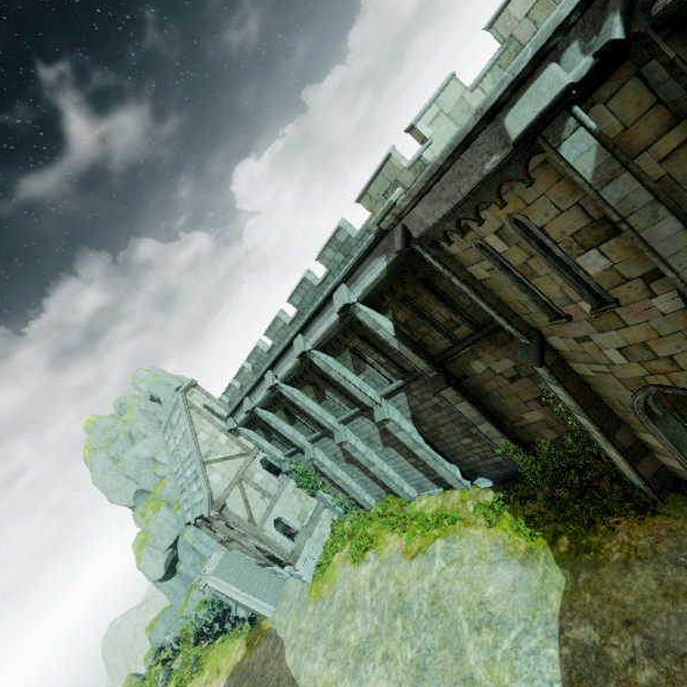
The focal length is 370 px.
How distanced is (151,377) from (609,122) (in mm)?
60912

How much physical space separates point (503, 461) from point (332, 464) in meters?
10.1

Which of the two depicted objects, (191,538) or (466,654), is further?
(191,538)

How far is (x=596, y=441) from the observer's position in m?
10.4

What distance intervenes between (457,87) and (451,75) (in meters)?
0.43

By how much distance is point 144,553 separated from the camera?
105 feet

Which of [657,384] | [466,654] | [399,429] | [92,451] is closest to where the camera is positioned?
[657,384]

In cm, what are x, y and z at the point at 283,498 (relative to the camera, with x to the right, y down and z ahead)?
(-386, 1000, 2375)

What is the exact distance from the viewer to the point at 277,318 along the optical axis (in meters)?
21.3

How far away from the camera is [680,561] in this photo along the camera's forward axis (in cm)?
877

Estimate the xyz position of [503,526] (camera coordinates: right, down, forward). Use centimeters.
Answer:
(585, 671, 1355)

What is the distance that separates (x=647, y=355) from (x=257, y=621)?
27.7 meters

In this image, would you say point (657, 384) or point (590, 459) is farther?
point (590, 459)

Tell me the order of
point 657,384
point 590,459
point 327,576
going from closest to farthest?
point 657,384 → point 590,459 → point 327,576

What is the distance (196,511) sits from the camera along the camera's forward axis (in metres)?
23.9

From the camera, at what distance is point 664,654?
786cm

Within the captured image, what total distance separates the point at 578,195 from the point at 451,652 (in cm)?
1308

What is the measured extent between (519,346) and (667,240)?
14.9ft

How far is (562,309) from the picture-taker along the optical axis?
7734 millimetres

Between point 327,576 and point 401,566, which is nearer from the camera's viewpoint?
point 401,566

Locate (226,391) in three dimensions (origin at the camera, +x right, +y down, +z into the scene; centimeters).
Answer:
(-945, 392, 2993)

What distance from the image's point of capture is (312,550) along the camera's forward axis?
22.7m

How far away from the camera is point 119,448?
35.4 metres
